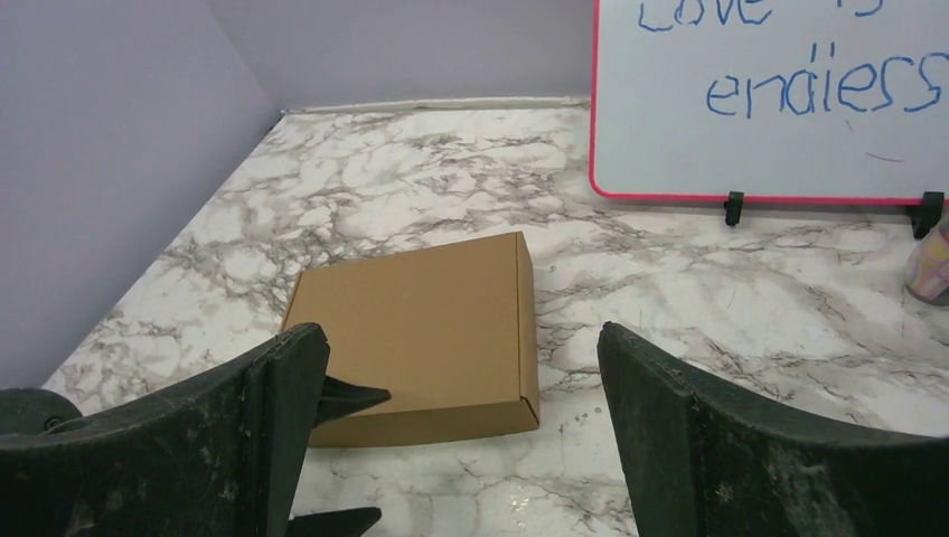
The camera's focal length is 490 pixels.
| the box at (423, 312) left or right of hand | left |
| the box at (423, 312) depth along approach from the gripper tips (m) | 0.186 |
